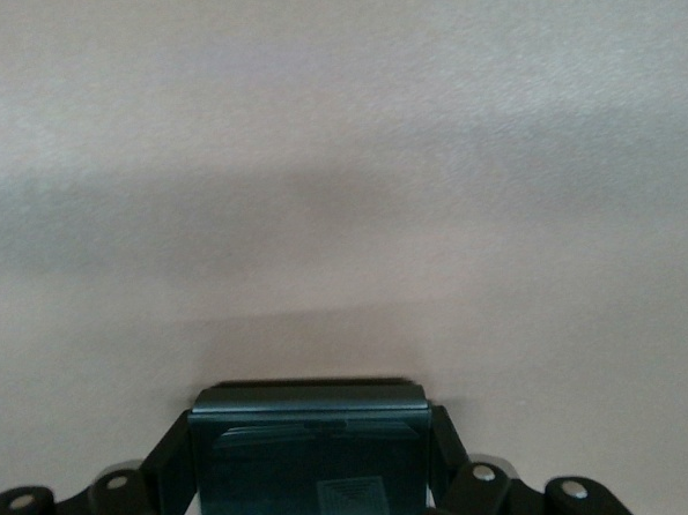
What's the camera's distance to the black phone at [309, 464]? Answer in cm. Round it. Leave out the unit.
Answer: 13
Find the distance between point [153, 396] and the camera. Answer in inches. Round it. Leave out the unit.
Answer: 6
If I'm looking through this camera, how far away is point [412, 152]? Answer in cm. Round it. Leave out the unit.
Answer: 13
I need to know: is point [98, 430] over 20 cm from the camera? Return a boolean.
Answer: false
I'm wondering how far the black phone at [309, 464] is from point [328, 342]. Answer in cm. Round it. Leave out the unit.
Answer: 4
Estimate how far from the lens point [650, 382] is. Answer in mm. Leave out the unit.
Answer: 150
